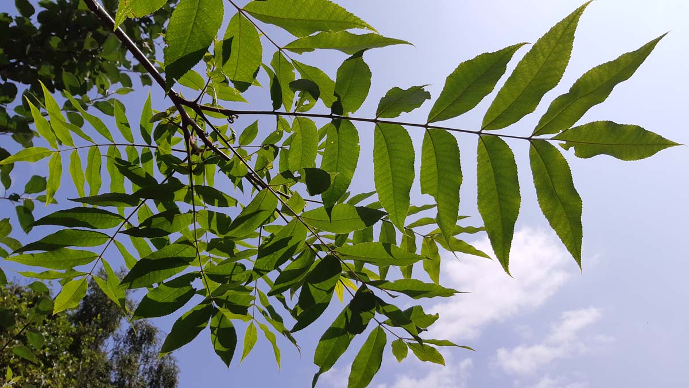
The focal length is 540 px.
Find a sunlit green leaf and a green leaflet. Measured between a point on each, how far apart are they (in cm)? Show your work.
Sunlit green leaf: pixel (591, 90), depth ~ 35.9 cm
Green leaflet: pixel (497, 194), depth ~ 36.7 cm
Gap in the image plane ~ 9.1 cm
Depth gap = 36.7 - 35.9 = 0.8 cm
Straight-line distance = sqrt(gap in the image plane**2 + depth gap**2) = sqrt(9.1**2 + 0.8**2) = 9.1 cm
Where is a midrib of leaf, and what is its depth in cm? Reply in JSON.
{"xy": [534, 75], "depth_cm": 35.9}
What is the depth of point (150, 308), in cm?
40.8
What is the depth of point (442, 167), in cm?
37.6
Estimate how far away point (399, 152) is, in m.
0.386
